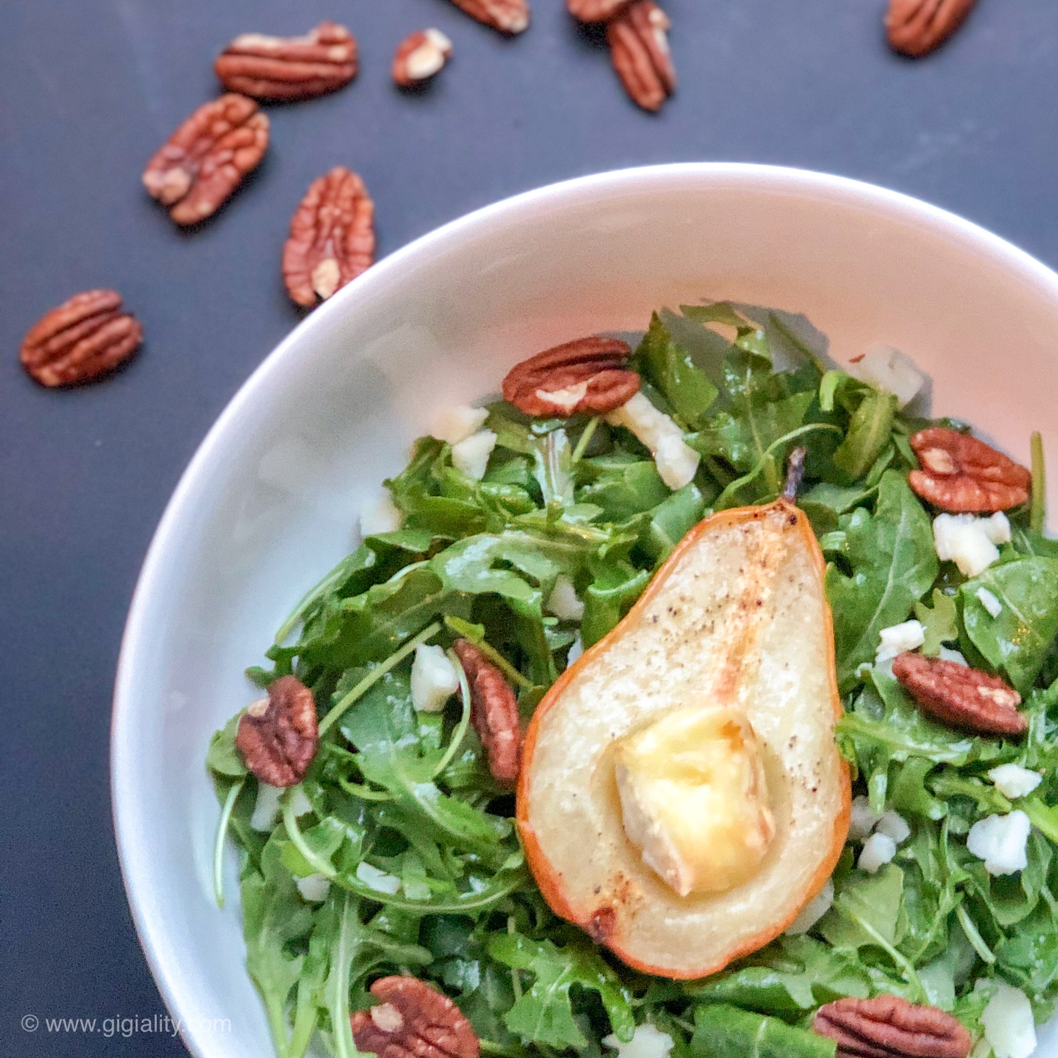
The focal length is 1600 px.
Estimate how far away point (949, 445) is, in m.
0.321
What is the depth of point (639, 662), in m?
0.303
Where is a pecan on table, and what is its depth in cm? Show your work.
Pixel: (289, 63)
Edge pixels: (217, 71), (356, 56)
Size in the image = √((356 - 217)² + (71 - 56)²) = 140 px
True size ≈ 3.3 cm
Distance from the camera = focal length × true size / size in the image = 1600 × 3.3 / 140 = 37.7 cm
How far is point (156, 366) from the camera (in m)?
0.370
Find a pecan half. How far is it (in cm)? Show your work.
Pixel: (492, 712)
Edge pixels: (468, 639), (513, 781)
Size in the image = √((513 - 468)² + (781 - 639)²) = 149 px
True size ≈ 2.8 cm
Distance from the camera = focal length × true size / size in the image = 1600 × 2.8 / 149 = 30.1 cm
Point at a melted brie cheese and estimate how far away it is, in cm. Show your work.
Pixel: (695, 799)
Edge pixels: (674, 710), (718, 892)
Size in the image = √((718 - 674)² + (892 - 710)²) = 187 px
True size ≈ 3.5 cm
Distance from the camera = focal length × true size / size in the image = 1600 × 3.5 / 187 = 29.9 cm
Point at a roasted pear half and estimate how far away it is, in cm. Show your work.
Pixel: (695, 756)
Edge pixels: (632, 964), (775, 503)
Size in the image = √((775 - 632)² + (964 - 503)²) = 483 px
True size ≈ 9.1 cm
Distance from the camera = focal length × true size / size in the image = 1600 × 9.1 / 483 = 30.1 cm
